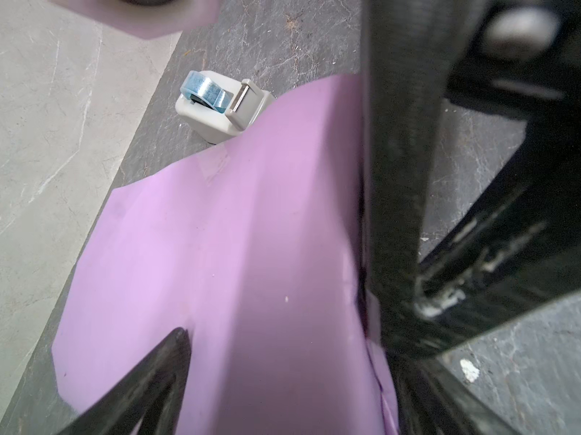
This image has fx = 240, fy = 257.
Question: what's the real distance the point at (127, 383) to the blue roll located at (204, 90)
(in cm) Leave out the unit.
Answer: 23.0

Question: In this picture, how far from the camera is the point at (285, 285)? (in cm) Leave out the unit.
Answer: 7.9

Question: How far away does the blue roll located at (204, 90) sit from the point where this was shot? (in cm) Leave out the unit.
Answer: 23.0

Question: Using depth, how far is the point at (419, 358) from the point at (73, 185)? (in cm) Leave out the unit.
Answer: 53.6

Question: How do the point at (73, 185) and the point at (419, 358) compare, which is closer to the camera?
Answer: point at (419, 358)

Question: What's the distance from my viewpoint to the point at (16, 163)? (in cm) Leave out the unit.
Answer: 35.4

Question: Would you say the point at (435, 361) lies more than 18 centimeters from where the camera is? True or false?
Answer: false

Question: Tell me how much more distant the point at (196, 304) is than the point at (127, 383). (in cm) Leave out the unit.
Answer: 3.5

